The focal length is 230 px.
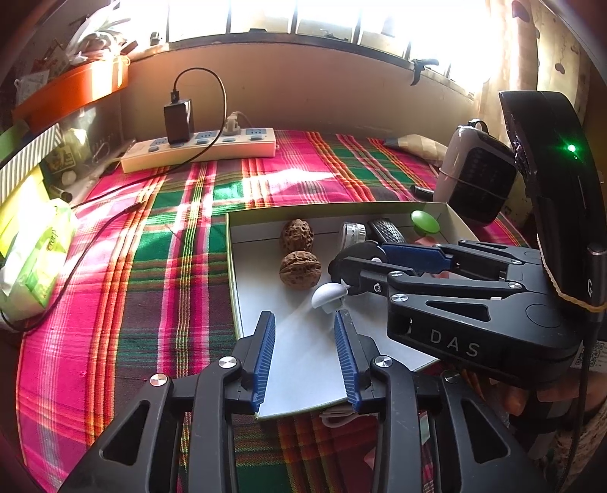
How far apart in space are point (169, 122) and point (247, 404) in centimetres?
36.4

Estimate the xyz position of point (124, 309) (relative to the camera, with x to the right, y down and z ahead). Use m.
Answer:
(-0.140, 0.041, 0.141)

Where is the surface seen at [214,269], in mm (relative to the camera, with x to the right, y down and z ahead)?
(-71, 9, 177)

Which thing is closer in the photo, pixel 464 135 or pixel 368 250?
pixel 368 250

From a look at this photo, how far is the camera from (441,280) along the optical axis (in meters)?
0.09

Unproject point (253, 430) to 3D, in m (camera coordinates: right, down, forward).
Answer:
(-0.029, 0.099, 0.105)

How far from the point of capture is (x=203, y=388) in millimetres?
62

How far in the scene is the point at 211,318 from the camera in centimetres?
15.1

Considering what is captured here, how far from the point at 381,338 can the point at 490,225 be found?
1.031ft

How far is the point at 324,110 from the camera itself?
45.5 centimetres

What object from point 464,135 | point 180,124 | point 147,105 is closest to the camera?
point 464,135

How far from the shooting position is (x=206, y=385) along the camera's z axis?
64 millimetres

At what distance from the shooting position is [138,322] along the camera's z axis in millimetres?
137

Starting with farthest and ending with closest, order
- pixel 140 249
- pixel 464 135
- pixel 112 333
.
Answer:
pixel 464 135
pixel 140 249
pixel 112 333

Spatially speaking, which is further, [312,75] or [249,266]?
[312,75]

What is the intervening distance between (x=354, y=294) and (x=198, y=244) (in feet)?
0.45

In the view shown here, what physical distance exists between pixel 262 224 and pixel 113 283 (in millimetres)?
145

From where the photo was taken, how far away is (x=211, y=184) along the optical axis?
260mm

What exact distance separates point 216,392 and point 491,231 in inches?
16.11

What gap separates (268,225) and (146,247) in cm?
11.9

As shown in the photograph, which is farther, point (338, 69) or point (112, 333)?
point (338, 69)

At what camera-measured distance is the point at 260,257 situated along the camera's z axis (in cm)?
18.9

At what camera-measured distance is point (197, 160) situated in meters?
0.30
